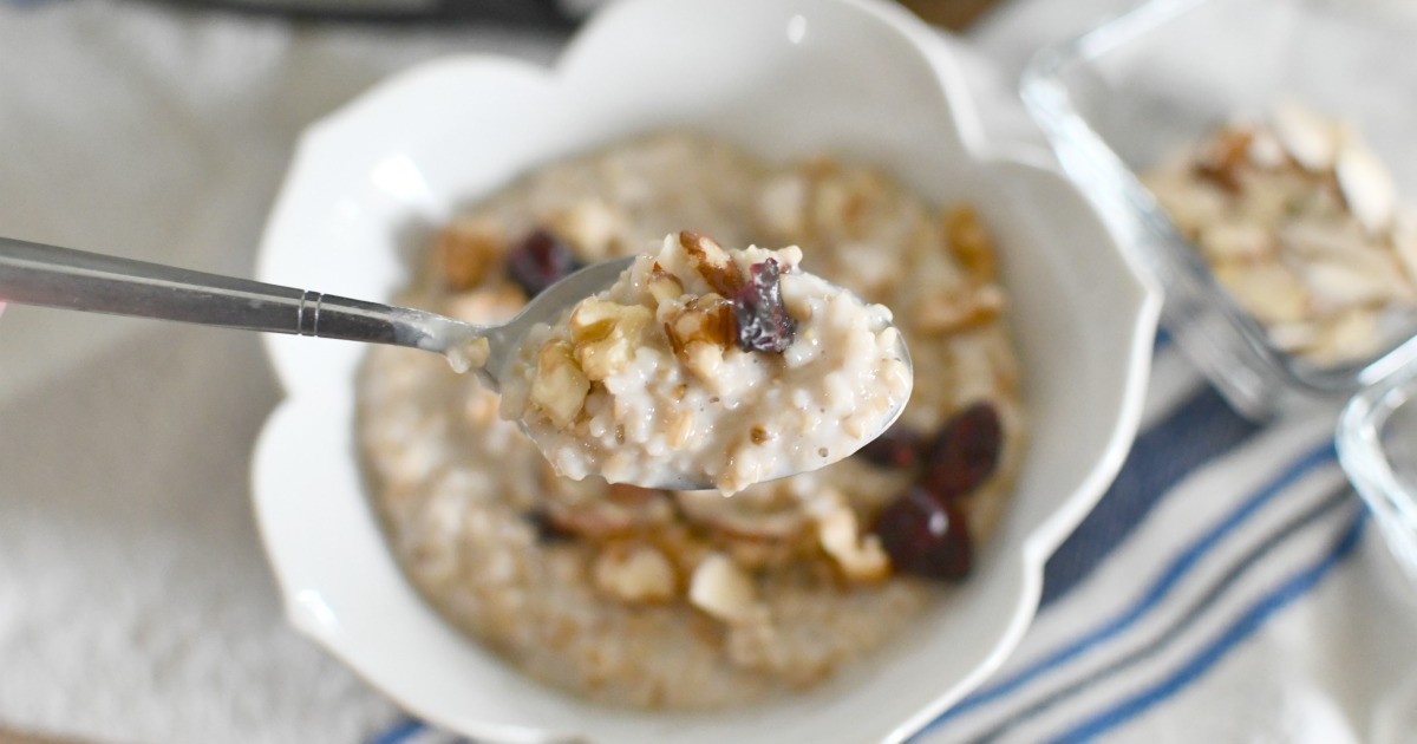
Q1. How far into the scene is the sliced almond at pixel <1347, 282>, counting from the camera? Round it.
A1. 11 inches

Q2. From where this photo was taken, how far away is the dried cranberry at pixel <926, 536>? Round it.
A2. 10 inches

